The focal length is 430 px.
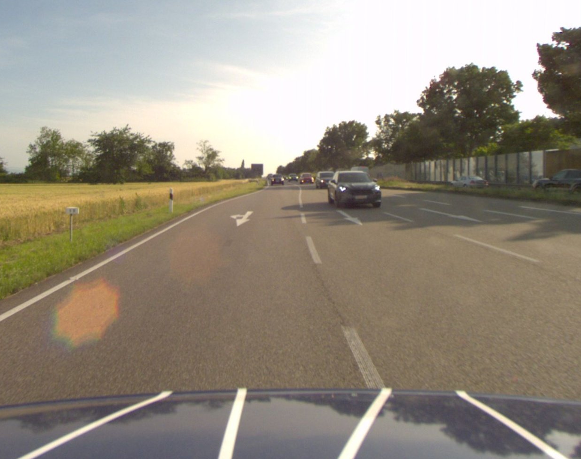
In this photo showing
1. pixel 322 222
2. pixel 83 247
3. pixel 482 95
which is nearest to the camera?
pixel 83 247

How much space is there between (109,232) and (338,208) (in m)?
11.1

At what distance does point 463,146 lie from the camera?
191ft

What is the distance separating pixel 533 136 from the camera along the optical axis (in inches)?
1849

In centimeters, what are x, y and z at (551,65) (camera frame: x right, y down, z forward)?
(1997, -1288, 3431)

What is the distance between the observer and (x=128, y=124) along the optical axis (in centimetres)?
5805

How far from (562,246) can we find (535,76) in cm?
3257

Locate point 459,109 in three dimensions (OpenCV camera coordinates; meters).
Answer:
(23.55, -17.35, 62.15)

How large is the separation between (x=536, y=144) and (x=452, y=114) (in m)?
13.3

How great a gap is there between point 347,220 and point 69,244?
905cm

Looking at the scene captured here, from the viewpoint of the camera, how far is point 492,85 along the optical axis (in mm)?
58773

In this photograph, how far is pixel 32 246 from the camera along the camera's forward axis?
951 cm

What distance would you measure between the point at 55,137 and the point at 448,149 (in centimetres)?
6957

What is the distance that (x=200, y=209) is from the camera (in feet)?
63.2

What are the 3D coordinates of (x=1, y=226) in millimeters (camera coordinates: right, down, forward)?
(-6878, -68, 9448)

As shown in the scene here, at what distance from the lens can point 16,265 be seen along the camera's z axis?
24.2 ft

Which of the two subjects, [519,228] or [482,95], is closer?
[519,228]

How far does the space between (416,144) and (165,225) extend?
65851mm

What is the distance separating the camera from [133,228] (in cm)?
1255

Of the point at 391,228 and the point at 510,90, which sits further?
the point at 510,90

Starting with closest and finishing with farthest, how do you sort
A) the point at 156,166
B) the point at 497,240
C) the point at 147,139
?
the point at 497,240
the point at 147,139
the point at 156,166

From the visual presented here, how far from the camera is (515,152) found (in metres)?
49.8

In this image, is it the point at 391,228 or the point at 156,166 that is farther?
the point at 156,166
